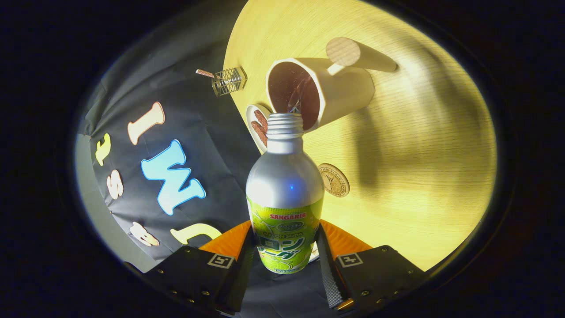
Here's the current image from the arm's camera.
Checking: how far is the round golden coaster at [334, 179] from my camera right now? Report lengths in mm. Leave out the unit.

320

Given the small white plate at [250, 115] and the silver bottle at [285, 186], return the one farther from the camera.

small white plate

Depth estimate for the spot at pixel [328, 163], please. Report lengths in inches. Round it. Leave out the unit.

13

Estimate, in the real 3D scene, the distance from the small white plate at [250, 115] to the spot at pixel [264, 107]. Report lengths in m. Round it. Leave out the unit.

0.11

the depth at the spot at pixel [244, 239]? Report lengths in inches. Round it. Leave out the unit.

4

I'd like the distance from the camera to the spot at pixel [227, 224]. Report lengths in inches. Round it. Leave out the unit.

26

